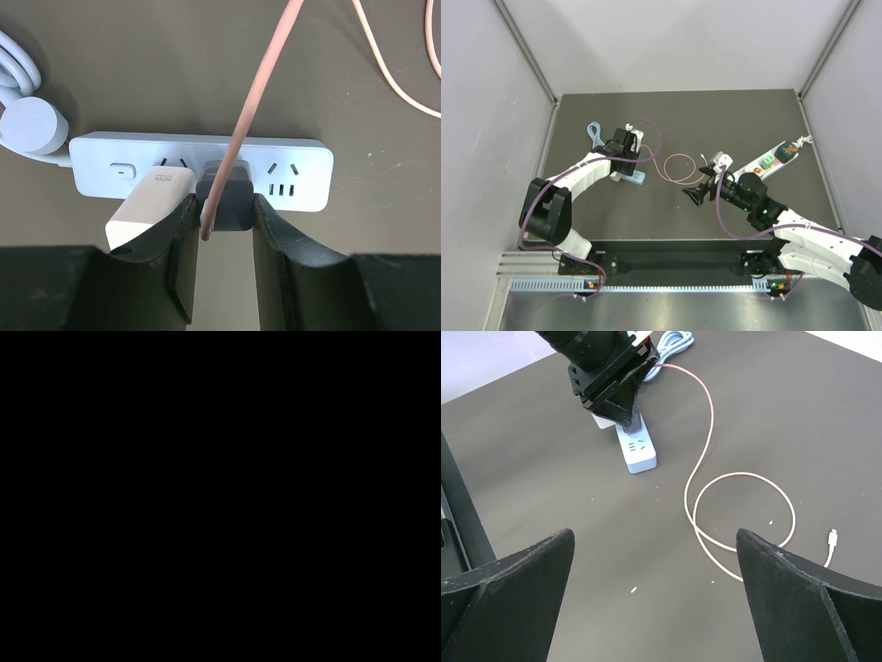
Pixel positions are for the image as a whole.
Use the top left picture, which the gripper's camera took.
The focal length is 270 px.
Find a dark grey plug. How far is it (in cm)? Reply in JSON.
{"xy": [229, 197], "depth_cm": 13.1}
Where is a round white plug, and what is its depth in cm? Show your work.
Pixel: (31, 120)
Edge pixels: (29, 153), (38, 98)
Size in pixels = √((38 − 29)² + (153 − 98)²) = 56 px
True size ≈ 3.6 cm
Distance = focal length × true size ÷ size in pixels = 270 × 3.6 ÷ 56 = 17.4 cm
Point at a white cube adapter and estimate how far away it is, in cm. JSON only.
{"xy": [149, 203], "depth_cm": 13.5}
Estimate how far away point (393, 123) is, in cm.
17.5
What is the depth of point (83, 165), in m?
0.181
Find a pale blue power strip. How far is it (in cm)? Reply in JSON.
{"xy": [303, 177], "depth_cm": 16.6}
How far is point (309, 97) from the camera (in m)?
0.176
